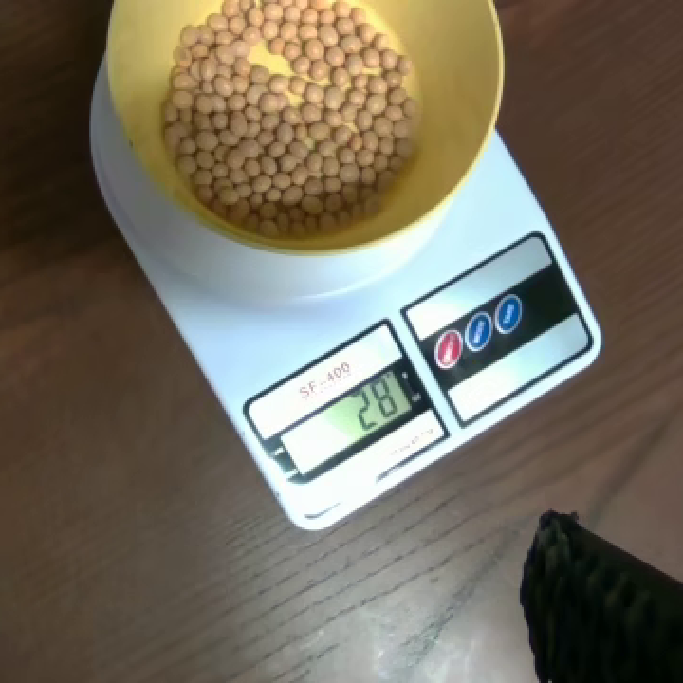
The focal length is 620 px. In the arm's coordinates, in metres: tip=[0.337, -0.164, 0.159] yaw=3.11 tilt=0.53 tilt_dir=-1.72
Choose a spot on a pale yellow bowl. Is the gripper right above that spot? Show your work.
Pale yellow bowl: pixel (443, 31)
Where the gripper would land: (232, 452)
Offset right in the picture ~ 0.066 m
Offset up in the picture ~ 0.146 m
Picture right, in the arm's axes = (cos(yaw), sin(yaw)) = (cos(3.11), sin(3.11)) = (-1.000, 0.032)
Picture up, in the arm's axes = (-sin(yaw), cos(yaw)) = (-0.032, -1.000)
Move = offset right * picture right + offset up * picture up = 0.066 * (-1.000, 0.032) + 0.146 * (-0.032, -1.000) = (-0.071, -0.144) m
Target = tip + move = (0.337, -0.164) + (-0.071, -0.144) = (0.266, -0.308) m
Length of the move = sqrt((-0.071)**2 + (-0.144)**2) = 0.161 m
Lined up (within 0.02 m)? 0.161 >= 0.02, so no
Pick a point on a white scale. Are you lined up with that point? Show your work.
White scale: pixel (363, 378)
Where the gripper would land: (232, 452)
Offset right in the picture ~ 0.051 m
Offset up in the picture ~ 0.032 m
Picture right, in the arm's axes = (cos(yaw), sin(yaw)) = (cos(3.11), sin(3.11)) = (-1.000, 0.032)
Picture up, in the arm's axes = (-sin(yaw), cos(yaw)) = (-0.032, -1.000)
Move = offset right * picture right + offset up * picture up = 0.051 * (-1.000, 0.032) + 0.032 * (-0.032, -1.000) = (-0.052, -0.030) m
Target = tip + move = (0.337, -0.164) + (-0.052, -0.030) = (0.285, -0.194) m
Length of the move = sqrt((-0.052)**2 + (-0.030)**2) = 0.060 m
Lined up (within 0.02 m)? 0.060 >= 0.02, so no
